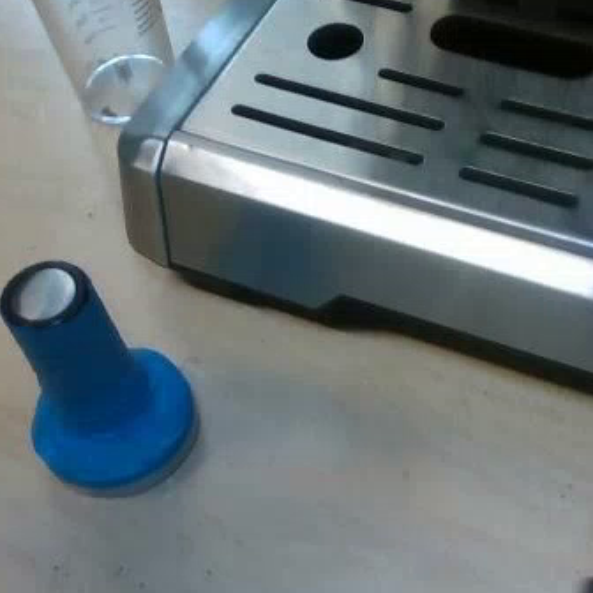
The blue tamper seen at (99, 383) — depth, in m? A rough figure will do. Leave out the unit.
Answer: 0.31
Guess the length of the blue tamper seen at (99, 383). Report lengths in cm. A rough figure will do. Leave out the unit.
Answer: 7
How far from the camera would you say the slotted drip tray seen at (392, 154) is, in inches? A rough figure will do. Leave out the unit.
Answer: 13
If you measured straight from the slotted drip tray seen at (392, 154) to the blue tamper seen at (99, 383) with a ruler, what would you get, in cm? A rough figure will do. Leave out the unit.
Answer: 11
